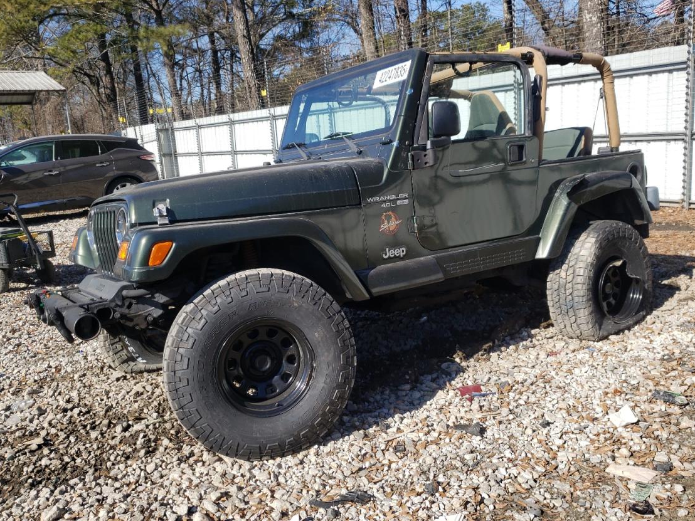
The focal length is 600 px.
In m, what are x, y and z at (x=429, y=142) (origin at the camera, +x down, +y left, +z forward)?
(-0.72, -0.50, 3.63)

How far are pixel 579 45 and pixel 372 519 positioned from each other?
37.9 feet

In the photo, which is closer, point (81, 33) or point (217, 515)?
point (217, 515)

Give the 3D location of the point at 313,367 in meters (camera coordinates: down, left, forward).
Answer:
(0.57, 0.18, 3.21)

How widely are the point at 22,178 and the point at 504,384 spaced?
11138 millimetres

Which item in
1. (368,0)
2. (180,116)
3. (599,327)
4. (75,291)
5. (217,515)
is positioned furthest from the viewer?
(180,116)

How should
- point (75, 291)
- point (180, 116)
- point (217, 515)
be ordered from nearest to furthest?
1. point (217, 515)
2. point (75, 291)
3. point (180, 116)

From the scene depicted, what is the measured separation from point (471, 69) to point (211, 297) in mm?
2406

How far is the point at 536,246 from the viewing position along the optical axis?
4245 mm

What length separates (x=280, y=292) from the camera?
10.2 feet

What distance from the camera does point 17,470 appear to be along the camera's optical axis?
312 cm

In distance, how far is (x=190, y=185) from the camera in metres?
3.16

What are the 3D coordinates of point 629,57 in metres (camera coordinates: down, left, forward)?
(-3.25, -4.50, 9.48)

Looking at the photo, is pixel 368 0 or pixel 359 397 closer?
pixel 359 397

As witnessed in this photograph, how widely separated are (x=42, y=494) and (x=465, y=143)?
3029 millimetres

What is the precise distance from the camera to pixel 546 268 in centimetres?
466

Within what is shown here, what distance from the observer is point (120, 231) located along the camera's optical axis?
329cm

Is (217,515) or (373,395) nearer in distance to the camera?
(217,515)

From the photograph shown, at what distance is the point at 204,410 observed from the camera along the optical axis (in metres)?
2.97

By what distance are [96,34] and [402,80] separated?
2322cm

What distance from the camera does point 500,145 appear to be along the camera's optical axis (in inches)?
157

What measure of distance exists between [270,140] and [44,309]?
41.9ft

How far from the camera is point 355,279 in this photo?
3.34 meters
